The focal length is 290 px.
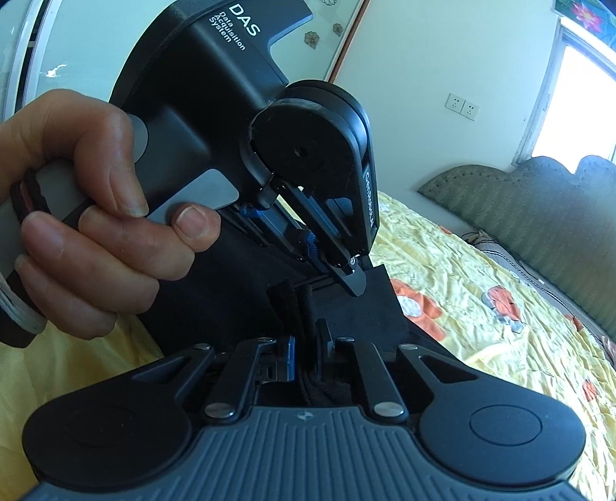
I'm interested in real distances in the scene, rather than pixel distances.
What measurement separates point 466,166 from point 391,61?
73.0cm

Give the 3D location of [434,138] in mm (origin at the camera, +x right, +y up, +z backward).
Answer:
(683, 633, -1323)

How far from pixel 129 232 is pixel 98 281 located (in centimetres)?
2.0

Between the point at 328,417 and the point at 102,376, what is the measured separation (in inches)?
5.11

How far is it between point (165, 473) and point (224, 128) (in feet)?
0.36

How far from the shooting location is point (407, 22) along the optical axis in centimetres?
117.0

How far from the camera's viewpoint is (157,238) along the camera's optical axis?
0.09 m

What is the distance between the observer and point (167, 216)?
0.10 m

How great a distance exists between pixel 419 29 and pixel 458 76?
0.36 meters

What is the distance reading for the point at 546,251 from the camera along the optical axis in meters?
1.08

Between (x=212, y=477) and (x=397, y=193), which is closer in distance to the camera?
(x=212, y=477)

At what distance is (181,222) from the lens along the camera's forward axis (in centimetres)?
10.1

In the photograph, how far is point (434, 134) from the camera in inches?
51.93

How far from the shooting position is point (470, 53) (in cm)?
106.7

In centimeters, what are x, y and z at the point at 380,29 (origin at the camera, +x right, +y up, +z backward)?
(44.2, 135.0, -126.2)

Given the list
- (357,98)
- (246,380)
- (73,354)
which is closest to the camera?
(246,380)

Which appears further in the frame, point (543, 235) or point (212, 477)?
point (543, 235)

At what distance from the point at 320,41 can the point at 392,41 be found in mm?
430

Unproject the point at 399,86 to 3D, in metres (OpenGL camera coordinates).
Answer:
(0.520, 0.954, -1.337)

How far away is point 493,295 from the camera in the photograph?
45.1 centimetres

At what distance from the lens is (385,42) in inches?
50.44

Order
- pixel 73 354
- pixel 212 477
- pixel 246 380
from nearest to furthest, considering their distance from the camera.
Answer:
pixel 212 477 → pixel 246 380 → pixel 73 354

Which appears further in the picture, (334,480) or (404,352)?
(404,352)
